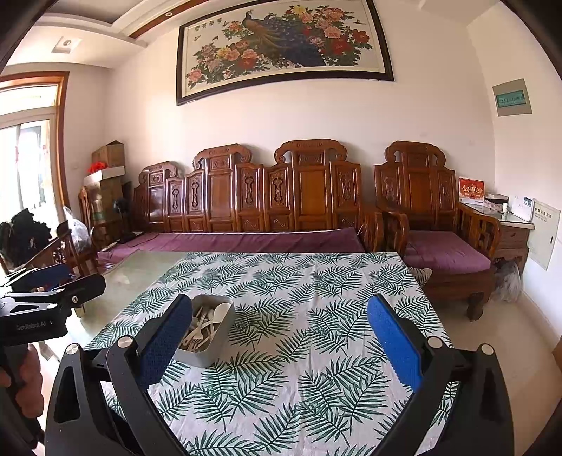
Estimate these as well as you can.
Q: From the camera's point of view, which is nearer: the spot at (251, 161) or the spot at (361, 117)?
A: spot at (361, 117)
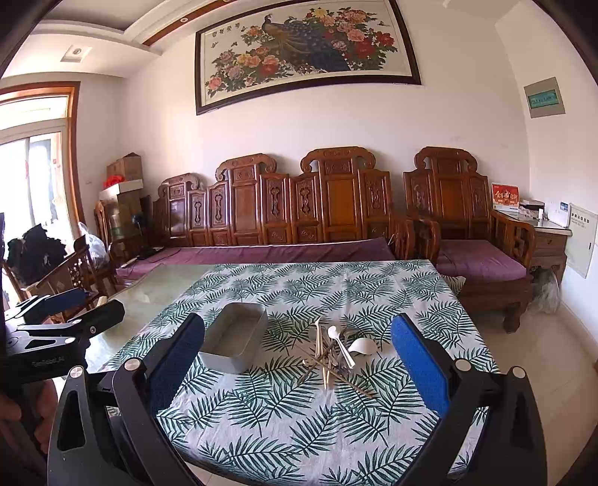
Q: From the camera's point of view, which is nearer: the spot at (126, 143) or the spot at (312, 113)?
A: spot at (312, 113)
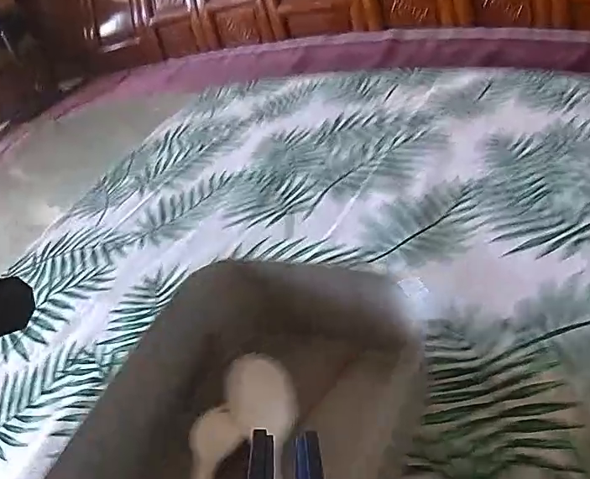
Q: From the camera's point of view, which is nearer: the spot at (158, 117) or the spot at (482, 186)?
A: spot at (482, 186)
